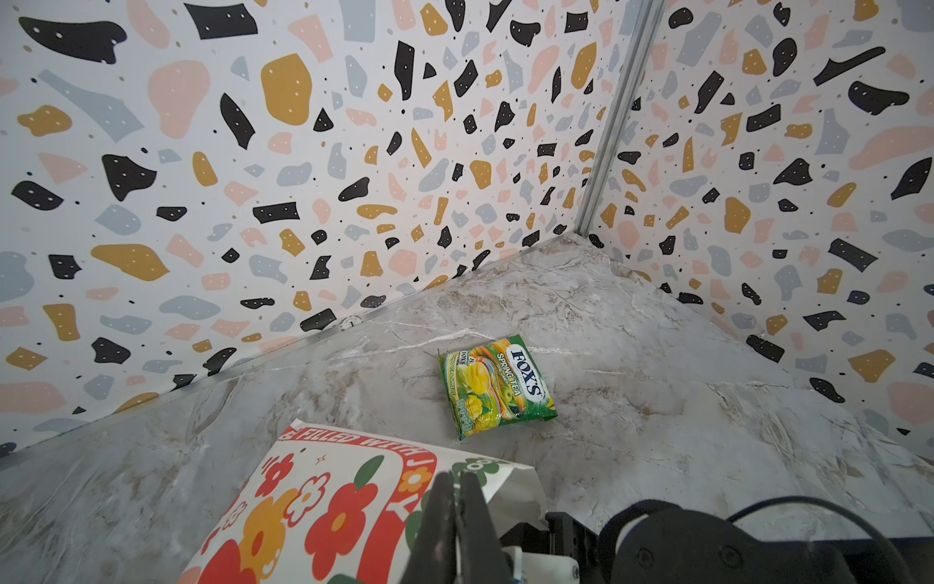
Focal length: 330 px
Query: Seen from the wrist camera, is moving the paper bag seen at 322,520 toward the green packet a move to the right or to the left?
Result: right
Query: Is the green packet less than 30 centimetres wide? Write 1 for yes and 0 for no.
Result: 1
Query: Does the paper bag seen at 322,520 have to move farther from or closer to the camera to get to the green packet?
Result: farther
